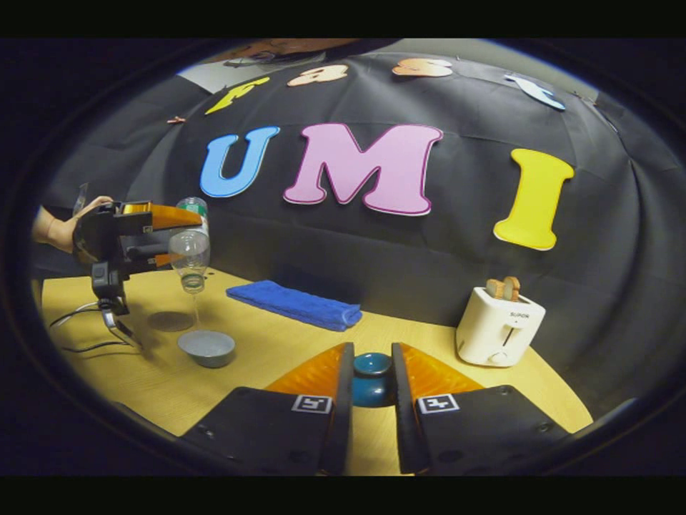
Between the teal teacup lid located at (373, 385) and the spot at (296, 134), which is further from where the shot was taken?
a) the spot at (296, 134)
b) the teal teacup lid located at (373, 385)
a)
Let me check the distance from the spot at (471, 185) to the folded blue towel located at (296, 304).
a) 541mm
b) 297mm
a)
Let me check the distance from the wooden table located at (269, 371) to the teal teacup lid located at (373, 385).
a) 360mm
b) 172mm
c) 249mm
c)
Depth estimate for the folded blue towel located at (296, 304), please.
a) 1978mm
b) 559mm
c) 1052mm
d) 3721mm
b)
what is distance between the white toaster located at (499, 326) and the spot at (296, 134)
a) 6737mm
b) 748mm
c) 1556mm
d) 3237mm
b)
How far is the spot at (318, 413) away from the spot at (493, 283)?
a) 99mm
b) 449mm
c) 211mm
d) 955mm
b)
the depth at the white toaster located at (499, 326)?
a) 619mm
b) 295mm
b)
